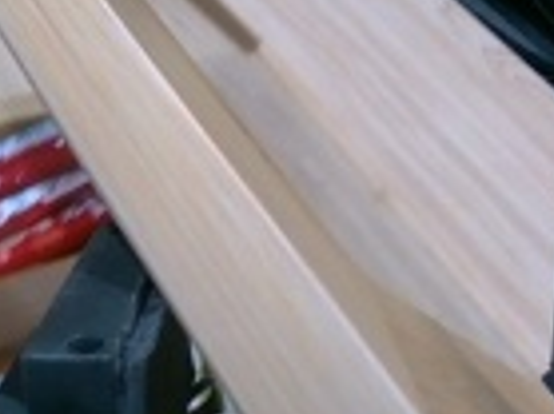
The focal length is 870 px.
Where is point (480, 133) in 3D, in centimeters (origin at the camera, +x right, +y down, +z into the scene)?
(11.6, -4.2, 48.9)

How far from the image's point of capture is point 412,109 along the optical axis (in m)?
0.491

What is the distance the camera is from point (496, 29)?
5.657 ft

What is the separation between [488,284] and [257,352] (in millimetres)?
353

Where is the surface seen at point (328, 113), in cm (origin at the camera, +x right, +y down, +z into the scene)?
(2.9, -5.1, 47.4)

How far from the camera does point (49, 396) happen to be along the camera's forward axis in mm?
69

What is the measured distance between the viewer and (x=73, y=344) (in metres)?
0.071

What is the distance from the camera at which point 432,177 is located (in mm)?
455

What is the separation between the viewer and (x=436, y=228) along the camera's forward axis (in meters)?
0.429

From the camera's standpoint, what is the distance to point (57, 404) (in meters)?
0.069

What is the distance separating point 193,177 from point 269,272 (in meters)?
0.012

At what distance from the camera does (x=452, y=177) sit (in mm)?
458

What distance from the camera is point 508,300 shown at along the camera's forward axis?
1.330 ft

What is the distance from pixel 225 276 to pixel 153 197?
0.43 inches

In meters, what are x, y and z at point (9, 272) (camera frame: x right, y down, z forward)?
(-0.085, 0.021, 0.278)

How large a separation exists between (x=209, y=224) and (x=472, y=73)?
0.479 m
